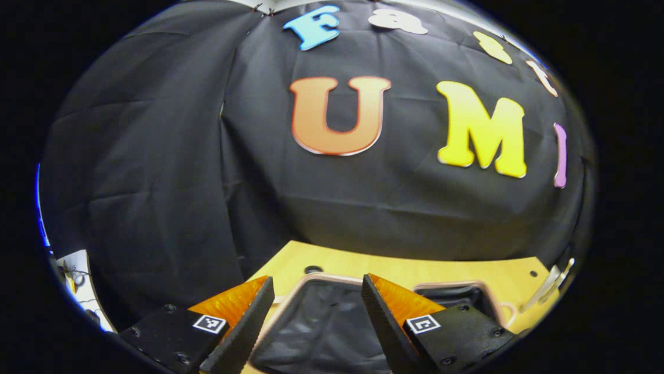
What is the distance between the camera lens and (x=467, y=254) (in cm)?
45.9

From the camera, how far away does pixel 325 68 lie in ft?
1.51

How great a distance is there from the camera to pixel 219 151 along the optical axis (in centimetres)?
50.5

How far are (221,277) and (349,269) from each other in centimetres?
45.9

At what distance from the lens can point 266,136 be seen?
52.4 cm

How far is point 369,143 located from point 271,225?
42.1 centimetres

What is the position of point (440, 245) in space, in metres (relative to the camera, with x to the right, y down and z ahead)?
(0.337, 0.200, 0.477)

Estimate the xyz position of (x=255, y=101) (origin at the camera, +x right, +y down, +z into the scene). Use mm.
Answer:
(-245, -319, 507)

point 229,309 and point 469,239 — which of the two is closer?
point 229,309

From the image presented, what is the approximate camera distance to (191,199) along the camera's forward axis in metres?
0.44

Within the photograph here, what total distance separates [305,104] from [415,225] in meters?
0.51

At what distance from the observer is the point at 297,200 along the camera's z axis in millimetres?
549

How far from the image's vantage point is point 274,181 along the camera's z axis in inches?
21.54

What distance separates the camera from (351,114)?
475 mm

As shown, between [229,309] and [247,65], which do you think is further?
[247,65]

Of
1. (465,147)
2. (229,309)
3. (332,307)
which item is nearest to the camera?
(229,309)

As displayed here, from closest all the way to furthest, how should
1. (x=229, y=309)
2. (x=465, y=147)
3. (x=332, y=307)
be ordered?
1. (x=229, y=309)
2. (x=332, y=307)
3. (x=465, y=147)

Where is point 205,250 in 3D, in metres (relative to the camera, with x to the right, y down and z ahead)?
(-0.411, 0.226, 0.466)

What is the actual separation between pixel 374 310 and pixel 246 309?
7.9 centimetres

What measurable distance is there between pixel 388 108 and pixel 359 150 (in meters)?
0.16

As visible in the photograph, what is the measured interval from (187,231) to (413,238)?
2.268 ft

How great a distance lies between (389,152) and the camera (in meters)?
0.47

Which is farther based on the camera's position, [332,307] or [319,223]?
[319,223]
